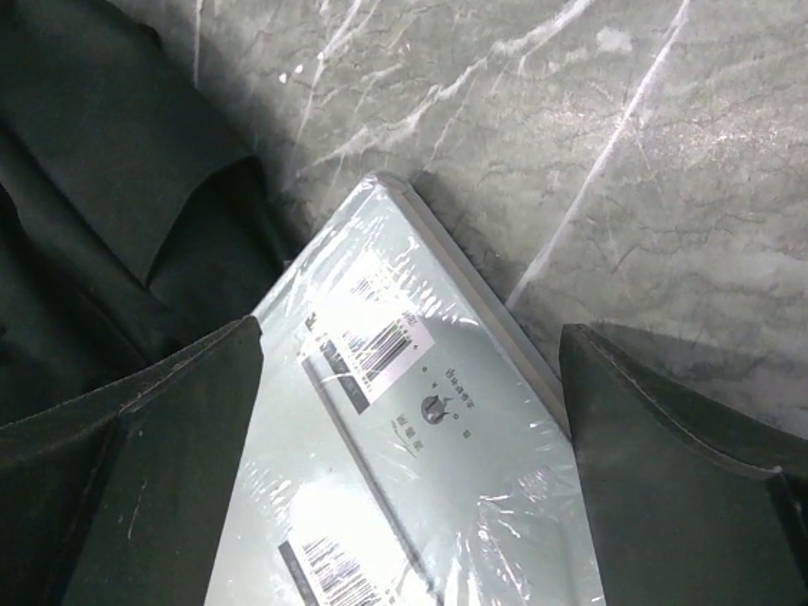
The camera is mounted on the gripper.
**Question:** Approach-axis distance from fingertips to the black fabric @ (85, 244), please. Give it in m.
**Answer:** About 0.064m, forward only.

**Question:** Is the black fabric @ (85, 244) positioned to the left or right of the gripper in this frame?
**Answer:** Left, that's it.

